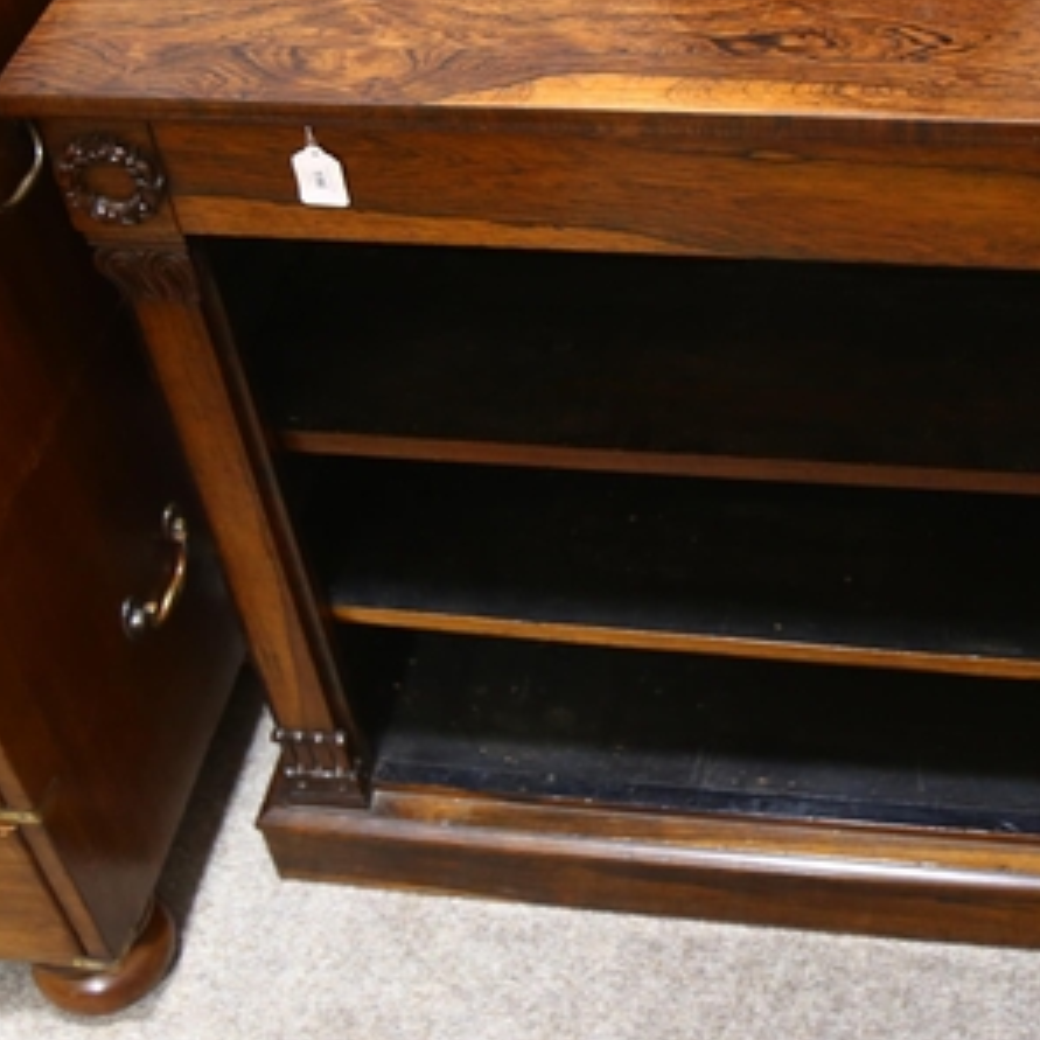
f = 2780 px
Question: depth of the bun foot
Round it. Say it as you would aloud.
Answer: Two hundred fifty-five centimetres.

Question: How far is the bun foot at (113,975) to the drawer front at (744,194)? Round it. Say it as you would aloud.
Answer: One hundred five centimetres.

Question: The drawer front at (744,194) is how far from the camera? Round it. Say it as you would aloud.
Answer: Two hundred five centimetres.

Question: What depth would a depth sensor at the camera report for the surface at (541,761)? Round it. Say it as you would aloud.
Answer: Two hundred sixty-five centimetres.

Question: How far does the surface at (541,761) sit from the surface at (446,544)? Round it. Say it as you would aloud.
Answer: Twenty-four centimetres.

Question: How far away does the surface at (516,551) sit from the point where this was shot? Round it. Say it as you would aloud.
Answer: Two hundred fifty-six centimetres.

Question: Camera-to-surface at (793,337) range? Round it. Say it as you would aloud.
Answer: Two hundred forty-three centimetres.

